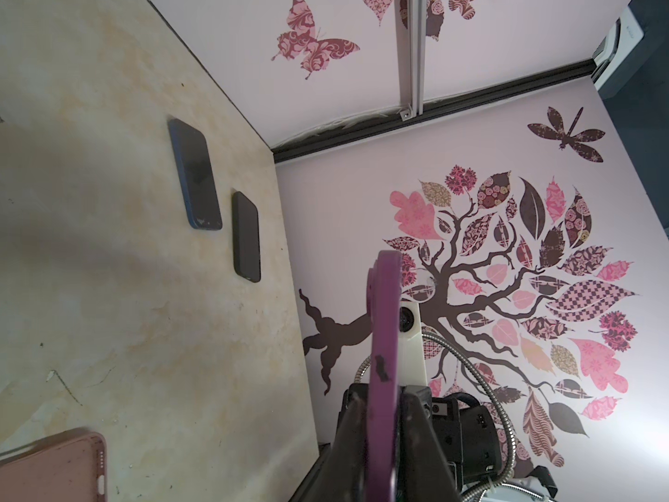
(1) Depth check: which is nearer the camera, point (x=497, y=465) or point (x=556, y=156)?
A: point (x=556, y=156)
B: point (x=497, y=465)
Solution: B
(2) Depth check: which is nearer the camera, point (x=552, y=157) or point (x=631, y=421)?
A: point (x=552, y=157)
B: point (x=631, y=421)
Solution: B
(3) Tell me how far into the scene point (x=511, y=286) sits, measured from the camera.
A: 112.1 cm
B: 72.2 cm
C: 46.5 cm
Solution: B
(4) Tell me the distance from the viewpoint to point (x=485, y=30).
A: 65.2 cm
B: 140.7 cm
Solution: A
(5) How far away from the viewer does point (x=531, y=390) sit?
A: 66.8 cm
B: 124.9 cm
Solution: A
(6) In three-dimensional space, how far apart are point (x=556, y=156) and point (x=631, y=421)?
A: 61.8 cm
B: 41.1 cm
Solution: A
